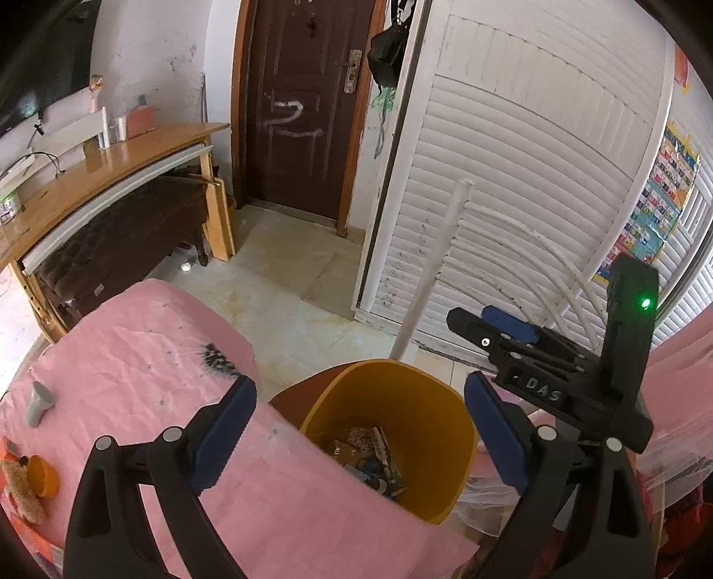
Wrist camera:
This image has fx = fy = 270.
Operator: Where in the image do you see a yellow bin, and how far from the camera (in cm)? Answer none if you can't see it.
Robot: (428, 428), 40.3 centimetres
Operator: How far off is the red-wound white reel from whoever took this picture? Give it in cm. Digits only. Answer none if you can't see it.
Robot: none
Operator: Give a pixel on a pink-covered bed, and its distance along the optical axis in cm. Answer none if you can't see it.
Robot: (147, 356), 19.5 centimetres
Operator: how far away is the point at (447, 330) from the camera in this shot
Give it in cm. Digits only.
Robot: 109.2
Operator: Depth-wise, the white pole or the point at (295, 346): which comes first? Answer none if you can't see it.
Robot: white pole
